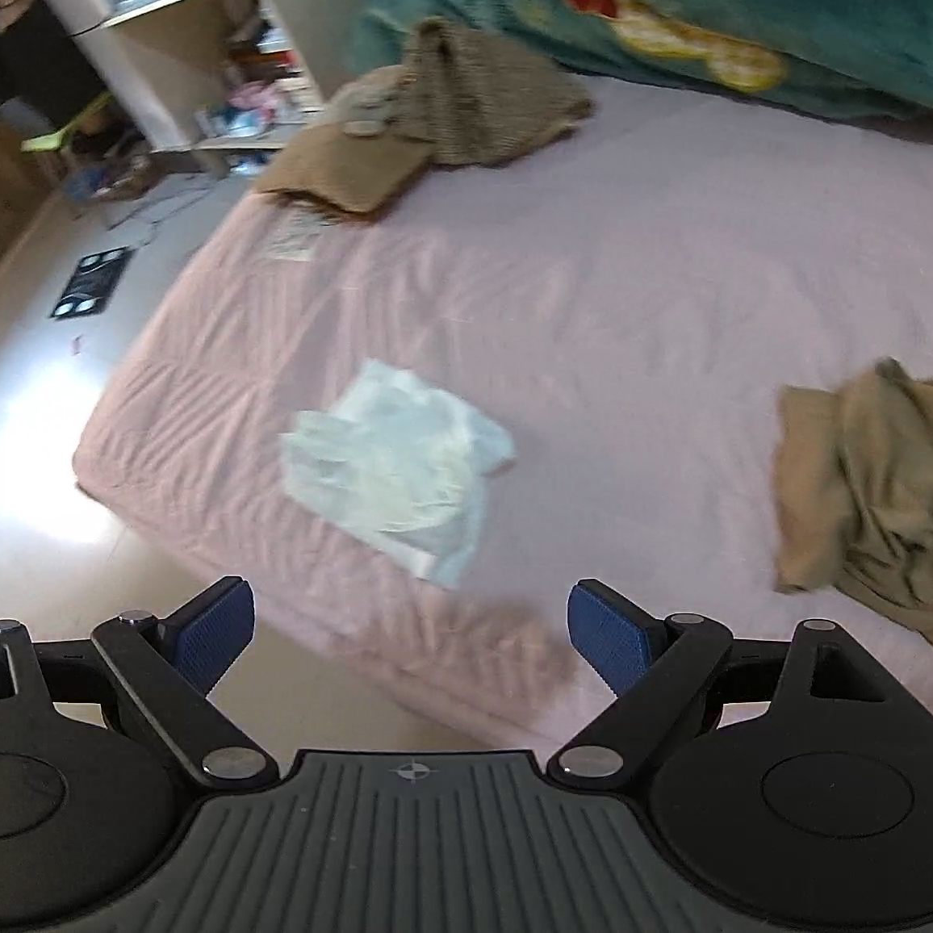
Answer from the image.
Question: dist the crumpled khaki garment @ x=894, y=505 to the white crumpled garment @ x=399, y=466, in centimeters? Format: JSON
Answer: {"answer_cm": 38.9}

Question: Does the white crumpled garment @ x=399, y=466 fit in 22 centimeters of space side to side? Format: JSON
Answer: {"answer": true}

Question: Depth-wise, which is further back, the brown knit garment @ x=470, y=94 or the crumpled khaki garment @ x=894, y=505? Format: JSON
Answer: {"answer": "brown knit garment"}

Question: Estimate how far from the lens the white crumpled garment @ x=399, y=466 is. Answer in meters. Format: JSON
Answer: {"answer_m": 0.467}

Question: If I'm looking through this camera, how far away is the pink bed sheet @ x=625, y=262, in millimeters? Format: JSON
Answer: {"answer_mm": 553}

